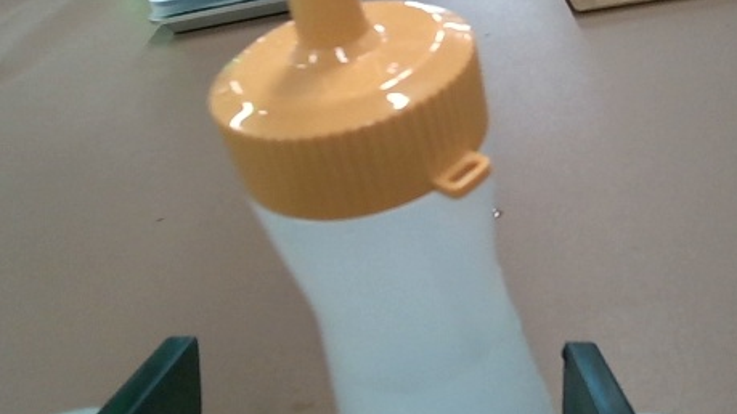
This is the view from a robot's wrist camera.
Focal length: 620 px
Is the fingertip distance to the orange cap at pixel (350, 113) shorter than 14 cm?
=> Yes.
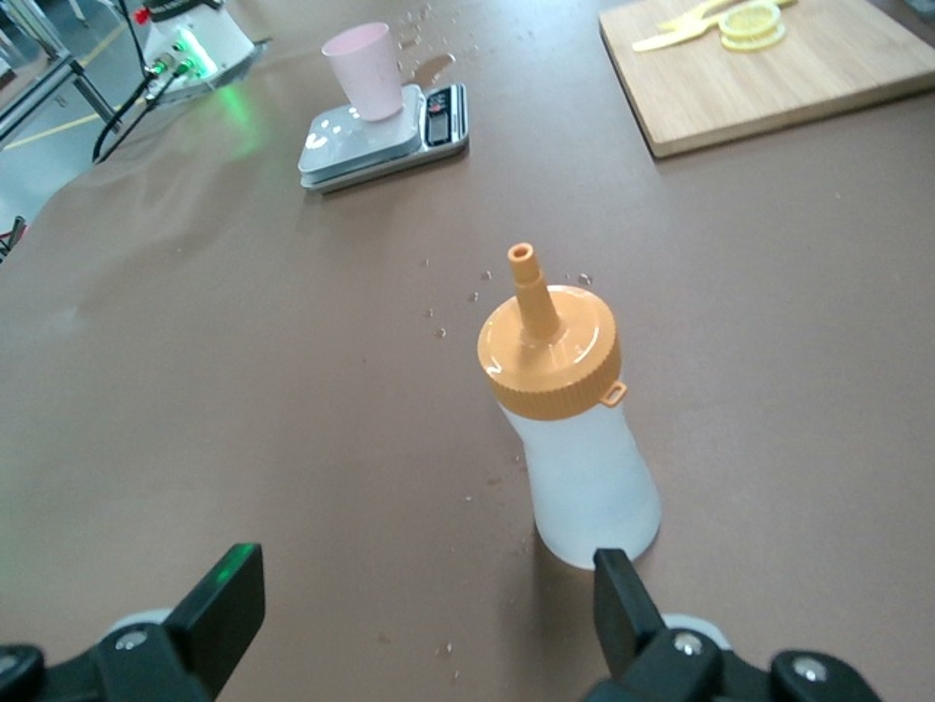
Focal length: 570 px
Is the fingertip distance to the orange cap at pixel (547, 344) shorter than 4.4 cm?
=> No.
